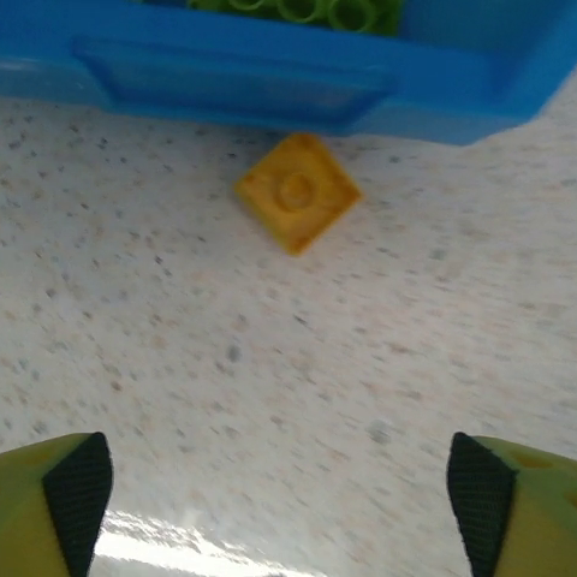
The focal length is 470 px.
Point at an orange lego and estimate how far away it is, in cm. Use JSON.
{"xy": [298, 189], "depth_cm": 15.5}
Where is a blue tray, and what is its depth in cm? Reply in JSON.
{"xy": [471, 66], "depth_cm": 11.3}
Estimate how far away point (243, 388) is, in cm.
16.7
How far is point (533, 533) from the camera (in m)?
0.064
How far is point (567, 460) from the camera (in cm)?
7.7
